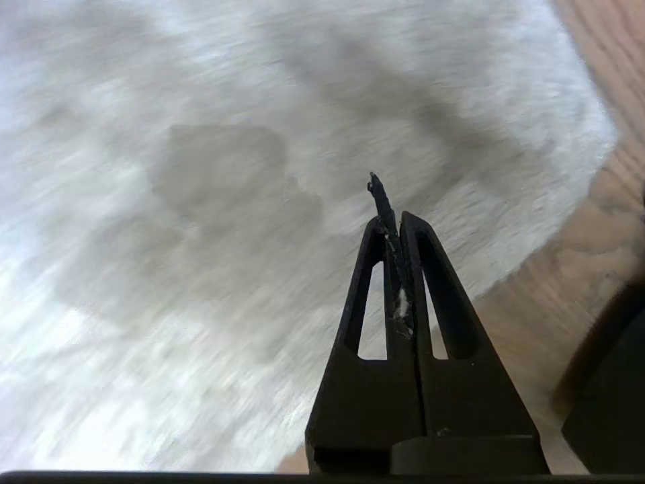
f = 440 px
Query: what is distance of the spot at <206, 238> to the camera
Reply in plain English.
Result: About 258 millimetres.
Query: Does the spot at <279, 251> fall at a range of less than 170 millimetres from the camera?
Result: nope
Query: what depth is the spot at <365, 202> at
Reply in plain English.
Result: About 283 millimetres from the camera.
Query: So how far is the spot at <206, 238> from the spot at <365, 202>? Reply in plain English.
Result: roughly 101 millimetres
